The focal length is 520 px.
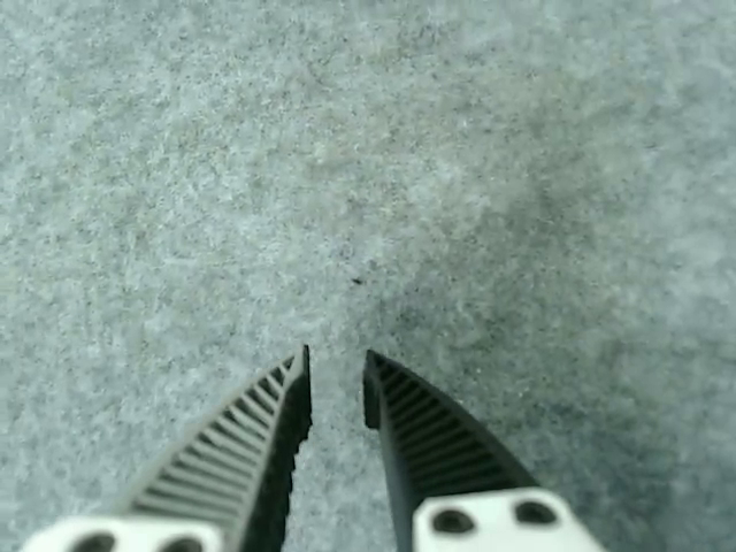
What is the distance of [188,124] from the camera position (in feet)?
0.675

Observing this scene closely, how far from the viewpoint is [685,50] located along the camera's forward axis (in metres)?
0.174

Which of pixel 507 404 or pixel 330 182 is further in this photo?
pixel 330 182

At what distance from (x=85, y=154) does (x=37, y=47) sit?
66mm

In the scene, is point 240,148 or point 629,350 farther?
point 240,148

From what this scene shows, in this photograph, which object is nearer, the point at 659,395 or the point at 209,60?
the point at 659,395

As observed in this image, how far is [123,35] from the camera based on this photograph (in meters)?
0.224

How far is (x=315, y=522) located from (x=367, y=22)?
179 millimetres

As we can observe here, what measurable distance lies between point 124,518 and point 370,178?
0.134m

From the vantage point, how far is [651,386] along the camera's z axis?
150 millimetres

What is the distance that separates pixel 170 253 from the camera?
0.630 feet

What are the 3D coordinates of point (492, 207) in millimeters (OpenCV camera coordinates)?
(42, -23, 173)

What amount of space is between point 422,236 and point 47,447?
0.150 metres

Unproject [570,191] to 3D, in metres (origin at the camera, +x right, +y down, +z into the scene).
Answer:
(0.067, -0.027, 0.169)

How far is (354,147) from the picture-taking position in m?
0.189

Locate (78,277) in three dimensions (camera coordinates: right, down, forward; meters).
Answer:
(-0.108, 0.001, 0.197)

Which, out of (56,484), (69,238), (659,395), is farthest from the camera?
(69,238)

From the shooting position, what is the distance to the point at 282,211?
0.188 m

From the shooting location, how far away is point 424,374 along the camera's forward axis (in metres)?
0.163

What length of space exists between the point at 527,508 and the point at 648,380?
0.093 metres

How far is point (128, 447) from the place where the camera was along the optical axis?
0.578 feet

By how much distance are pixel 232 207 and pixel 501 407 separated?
117mm

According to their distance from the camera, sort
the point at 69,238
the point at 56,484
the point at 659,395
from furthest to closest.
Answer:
the point at 69,238 > the point at 56,484 > the point at 659,395
